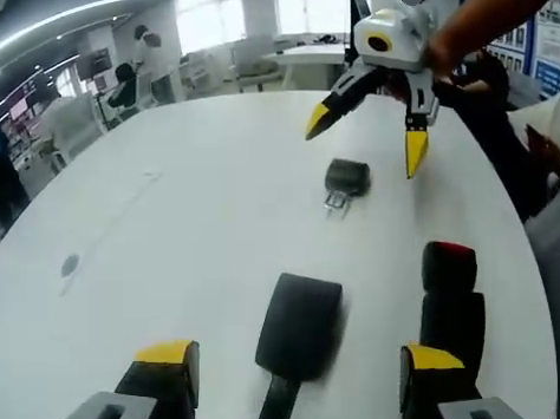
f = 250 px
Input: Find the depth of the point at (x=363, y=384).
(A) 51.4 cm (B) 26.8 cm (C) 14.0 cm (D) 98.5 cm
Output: C
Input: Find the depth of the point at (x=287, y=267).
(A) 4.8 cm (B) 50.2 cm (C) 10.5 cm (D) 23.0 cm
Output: D
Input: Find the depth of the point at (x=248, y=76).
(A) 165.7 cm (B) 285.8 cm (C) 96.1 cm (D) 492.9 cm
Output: B
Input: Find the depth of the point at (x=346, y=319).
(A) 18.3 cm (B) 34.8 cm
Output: A
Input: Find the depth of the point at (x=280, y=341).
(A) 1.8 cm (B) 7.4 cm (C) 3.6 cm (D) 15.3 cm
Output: D
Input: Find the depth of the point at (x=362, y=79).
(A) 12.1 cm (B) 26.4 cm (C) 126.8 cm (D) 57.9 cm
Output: B
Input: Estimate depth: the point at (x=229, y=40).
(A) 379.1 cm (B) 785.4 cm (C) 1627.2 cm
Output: A
